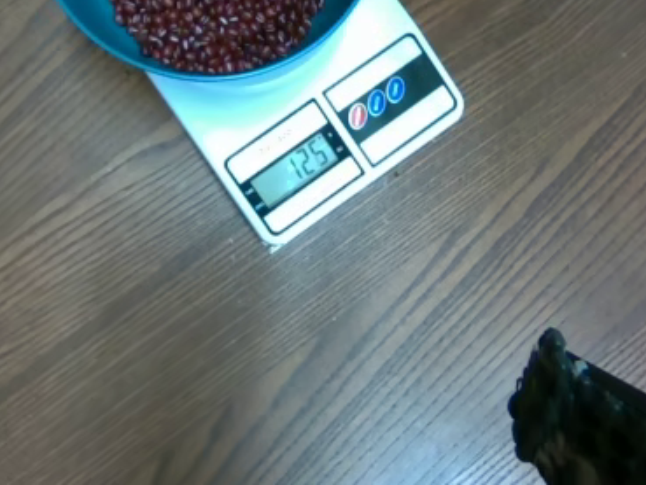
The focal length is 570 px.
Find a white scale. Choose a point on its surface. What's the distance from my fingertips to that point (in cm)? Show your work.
Where the fingertips would meet: at (256, 372), depth: about 9.5 cm
White scale: at (303, 132), depth: about 34.5 cm
Forward = object depth - fingertip depth = 34.5 - 9.5 = 25.0 cm
Right of the fingertips: about 2.6 cm
Down from the fingertips: about -5.7 cm
Straight-line distance = sqrt(forward^2 + right^2 + down^2) = sqrt(25.0^2 + 2.6^2 + (-5.7)^2) = 25.8 cm
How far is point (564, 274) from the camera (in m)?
0.36
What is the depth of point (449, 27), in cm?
37.6
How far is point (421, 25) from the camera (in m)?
0.38
